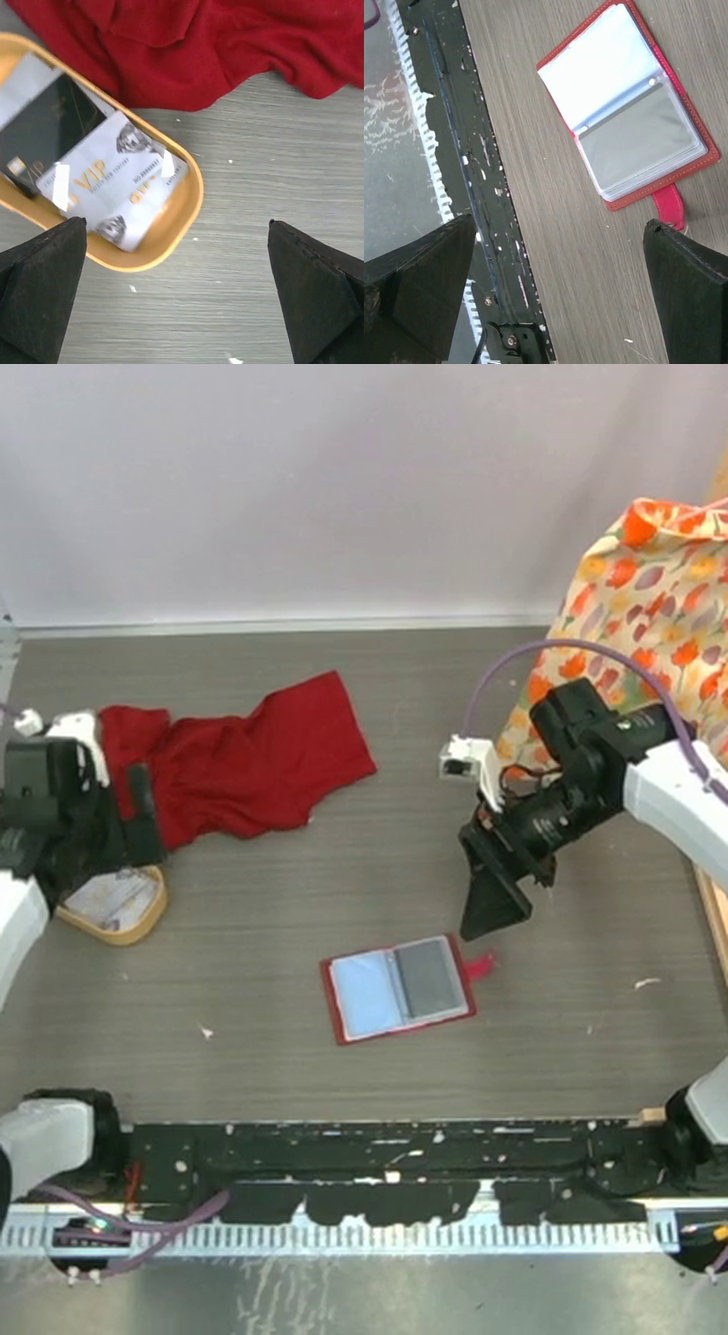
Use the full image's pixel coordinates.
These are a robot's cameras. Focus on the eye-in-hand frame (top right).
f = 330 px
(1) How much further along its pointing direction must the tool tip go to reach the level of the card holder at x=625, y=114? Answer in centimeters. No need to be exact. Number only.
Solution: 13
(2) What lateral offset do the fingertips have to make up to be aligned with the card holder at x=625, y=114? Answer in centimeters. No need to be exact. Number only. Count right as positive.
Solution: 5
